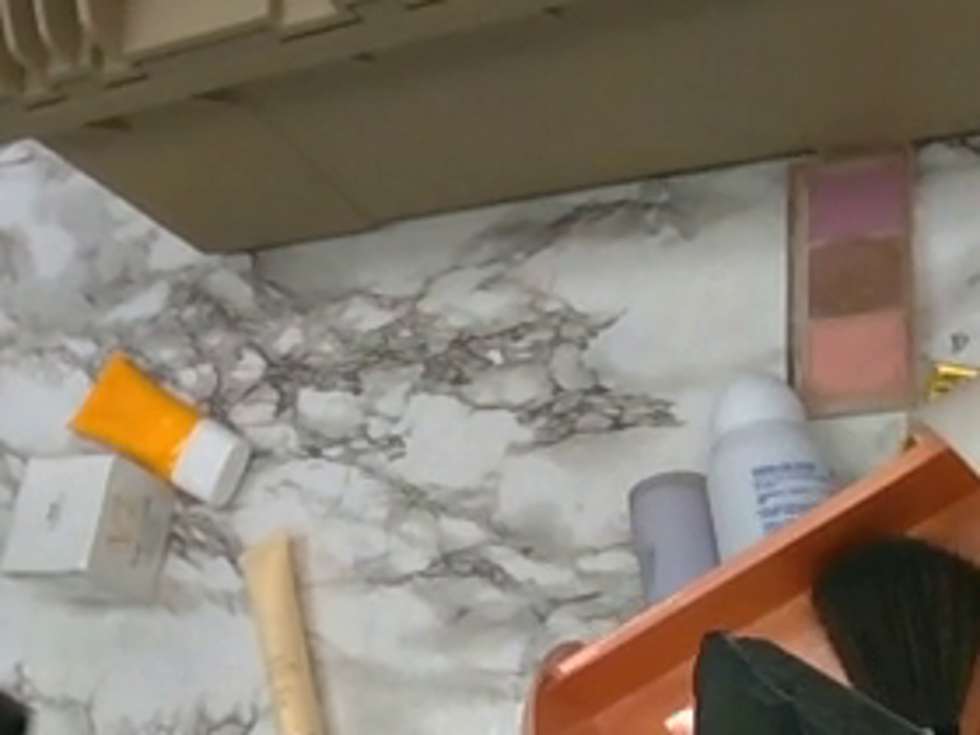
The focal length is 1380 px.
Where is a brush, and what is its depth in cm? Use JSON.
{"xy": [904, 607], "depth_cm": 27.4}
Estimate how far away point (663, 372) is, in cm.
54.4
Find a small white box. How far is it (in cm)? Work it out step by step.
Location: (89, 512)
Edge pixels: (18, 505), (165, 538)
Size in pixels = sqrt((165 - 18)^2 + (538 - 505)^2) = 151 px
Real size ≈ 6.9 cm
Distance = focal length * real size / size in pixels = 1380 * 6.9 / 151 = 63.1 cm
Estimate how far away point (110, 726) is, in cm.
62.6
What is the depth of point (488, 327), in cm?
59.5
